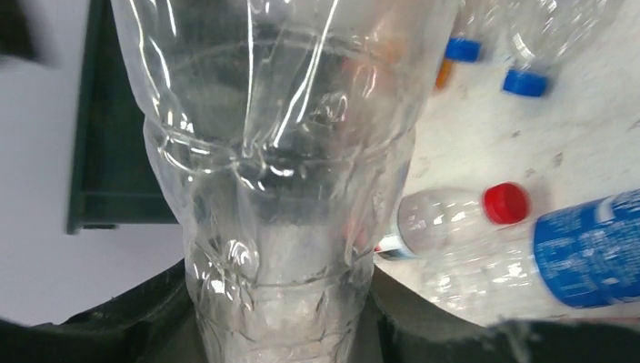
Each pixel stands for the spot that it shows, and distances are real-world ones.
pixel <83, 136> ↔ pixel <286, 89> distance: 39.2 cm
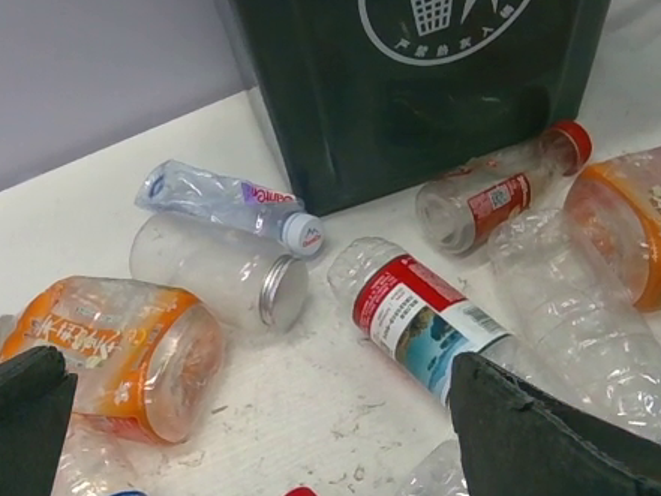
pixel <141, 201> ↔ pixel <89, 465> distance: 26.2 cm
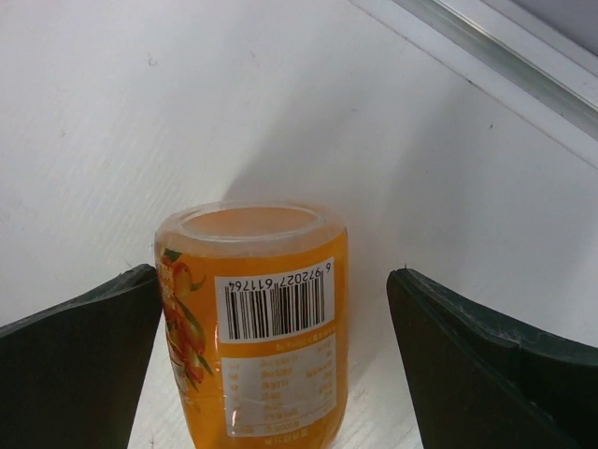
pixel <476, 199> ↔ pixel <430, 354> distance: 7.6 cm
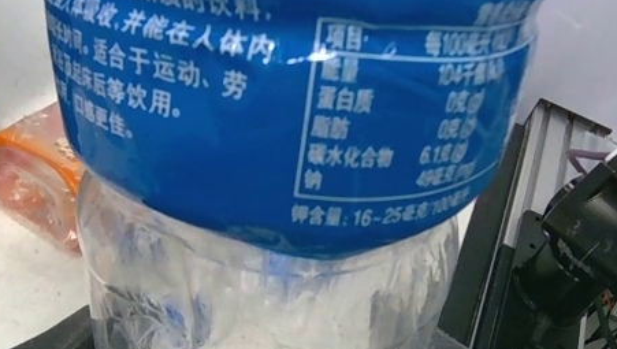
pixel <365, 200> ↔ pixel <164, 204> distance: 2.3 cm
